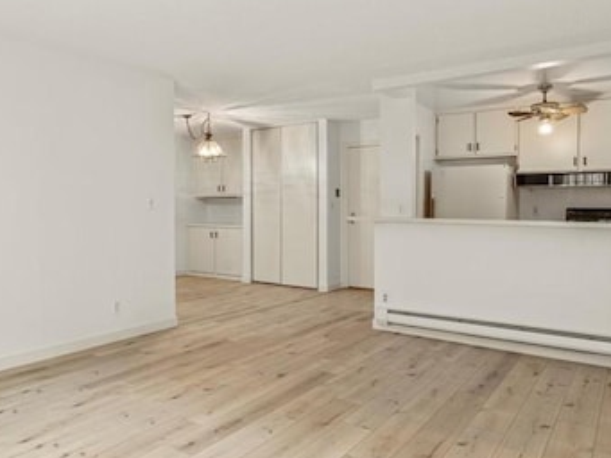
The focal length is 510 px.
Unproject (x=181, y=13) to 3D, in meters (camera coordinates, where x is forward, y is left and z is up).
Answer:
(3.20, 0.81, 1.39)

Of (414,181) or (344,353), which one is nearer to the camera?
(344,353)

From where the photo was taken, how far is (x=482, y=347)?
4719mm

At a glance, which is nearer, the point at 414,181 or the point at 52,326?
the point at 52,326

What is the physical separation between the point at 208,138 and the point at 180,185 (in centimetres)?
263

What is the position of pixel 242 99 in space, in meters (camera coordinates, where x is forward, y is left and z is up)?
(5.81, 0.75, 1.48)

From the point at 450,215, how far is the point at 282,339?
267 cm

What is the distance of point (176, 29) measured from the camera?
348cm

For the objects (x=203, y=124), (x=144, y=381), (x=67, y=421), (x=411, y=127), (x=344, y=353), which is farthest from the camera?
(x=203, y=124)

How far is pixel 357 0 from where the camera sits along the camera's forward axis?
320 centimetres

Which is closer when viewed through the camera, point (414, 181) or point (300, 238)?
point (414, 181)

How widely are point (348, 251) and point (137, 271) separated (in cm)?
395

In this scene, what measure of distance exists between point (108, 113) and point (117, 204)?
0.80 metres

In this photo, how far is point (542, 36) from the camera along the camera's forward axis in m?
4.09

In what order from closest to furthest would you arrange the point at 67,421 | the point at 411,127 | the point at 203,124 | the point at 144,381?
the point at 67,421, the point at 144,381, the point at 411,127, the point at 203,124

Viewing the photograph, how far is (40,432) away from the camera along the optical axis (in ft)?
8.23

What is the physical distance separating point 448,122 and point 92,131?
4.32 meters

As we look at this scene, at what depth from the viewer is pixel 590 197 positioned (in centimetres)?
663

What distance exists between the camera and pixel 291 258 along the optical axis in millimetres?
7662

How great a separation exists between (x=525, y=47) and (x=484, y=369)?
2493 mm

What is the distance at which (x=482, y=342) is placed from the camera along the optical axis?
4.82 metres

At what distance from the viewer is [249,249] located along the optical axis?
803cm

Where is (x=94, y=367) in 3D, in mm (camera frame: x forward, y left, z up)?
(3589, 1566, -1027)
